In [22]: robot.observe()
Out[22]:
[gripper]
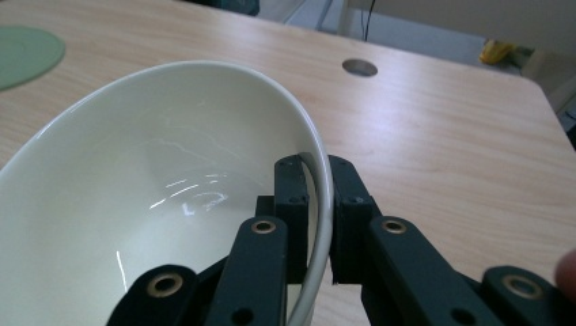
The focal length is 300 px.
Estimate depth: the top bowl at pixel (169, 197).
18.2 cm

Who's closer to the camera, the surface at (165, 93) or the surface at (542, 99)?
The surface at (165, 93)

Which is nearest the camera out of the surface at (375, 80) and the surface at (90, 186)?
The surface at (90, 186)

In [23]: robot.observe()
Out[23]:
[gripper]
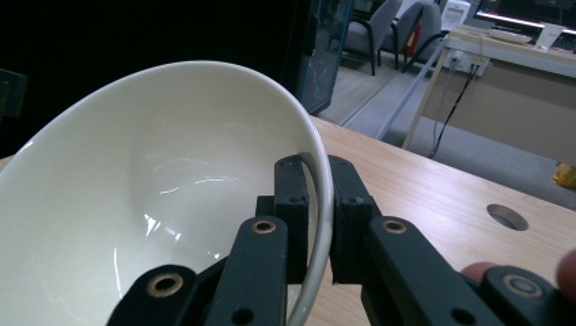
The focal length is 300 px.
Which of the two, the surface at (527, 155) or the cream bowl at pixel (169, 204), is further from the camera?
The surface at (527, 155)

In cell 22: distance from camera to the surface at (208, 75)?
15.4 cm

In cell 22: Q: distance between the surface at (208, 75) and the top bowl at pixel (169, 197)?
7.9 cm

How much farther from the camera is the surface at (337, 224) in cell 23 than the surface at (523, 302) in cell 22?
2.6 cm

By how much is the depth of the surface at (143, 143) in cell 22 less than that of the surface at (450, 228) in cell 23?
18.2 cm

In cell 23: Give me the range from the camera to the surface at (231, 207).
17.2 cm

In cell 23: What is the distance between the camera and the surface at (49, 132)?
13.6 cm

